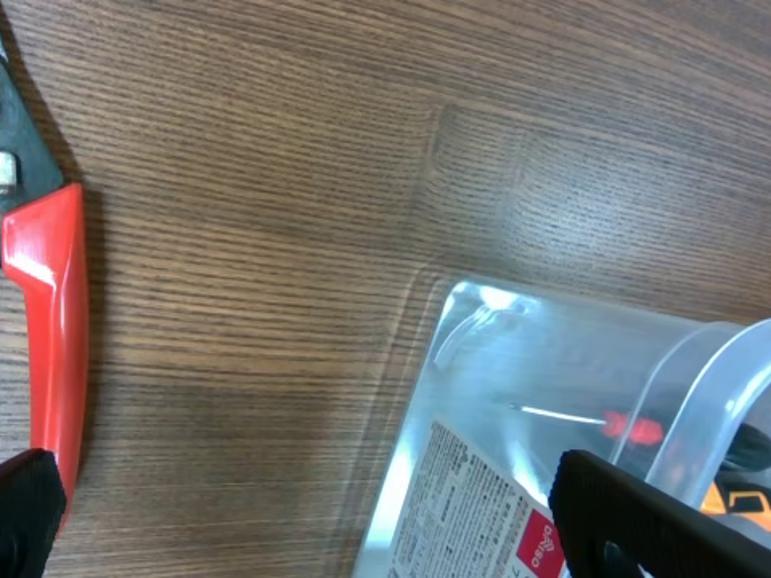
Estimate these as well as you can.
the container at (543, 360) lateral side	Right
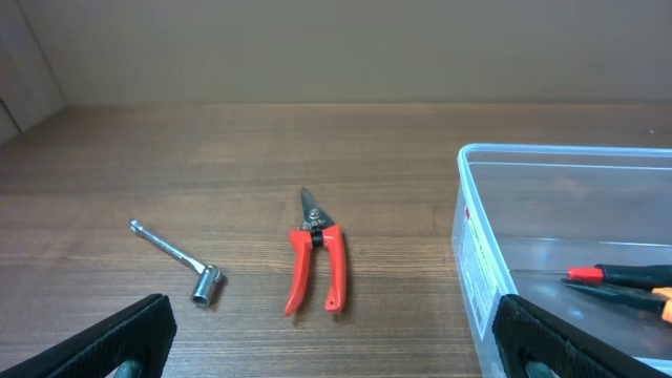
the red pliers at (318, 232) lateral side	Left
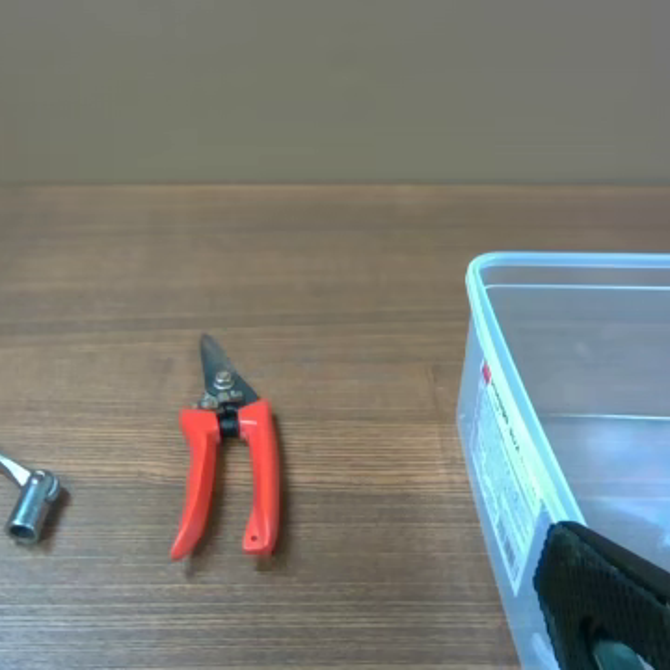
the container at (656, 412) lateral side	Right
